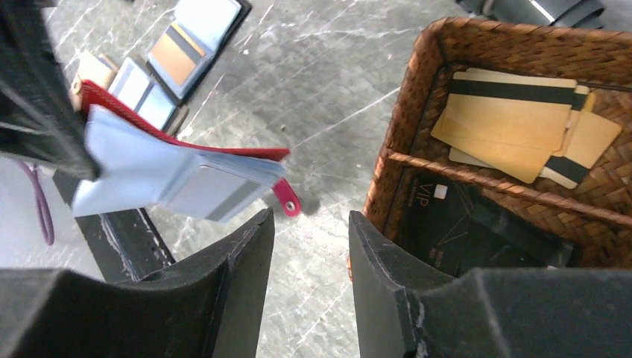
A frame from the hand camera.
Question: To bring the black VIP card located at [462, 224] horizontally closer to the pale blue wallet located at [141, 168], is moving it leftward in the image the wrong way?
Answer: no

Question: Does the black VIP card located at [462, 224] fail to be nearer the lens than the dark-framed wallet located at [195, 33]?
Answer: no

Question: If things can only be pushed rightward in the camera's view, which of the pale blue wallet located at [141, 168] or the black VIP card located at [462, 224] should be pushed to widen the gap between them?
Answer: the black VIP card

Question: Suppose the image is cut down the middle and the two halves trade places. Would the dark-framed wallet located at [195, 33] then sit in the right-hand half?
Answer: yes

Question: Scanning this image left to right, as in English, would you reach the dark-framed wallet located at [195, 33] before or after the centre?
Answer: before

